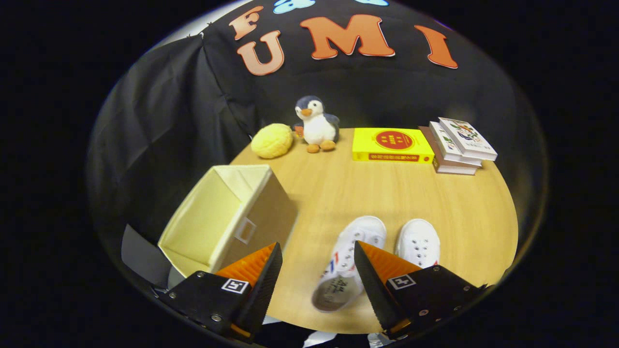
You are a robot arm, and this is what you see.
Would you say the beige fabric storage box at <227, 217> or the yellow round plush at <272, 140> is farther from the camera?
yellow round plush

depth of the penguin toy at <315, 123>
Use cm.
51.7

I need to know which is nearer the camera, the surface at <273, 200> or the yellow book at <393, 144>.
surface at <273, 200>

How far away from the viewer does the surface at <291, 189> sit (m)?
0.465

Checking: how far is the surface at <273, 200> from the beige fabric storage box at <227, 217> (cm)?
19.6

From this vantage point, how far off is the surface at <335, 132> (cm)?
54.0

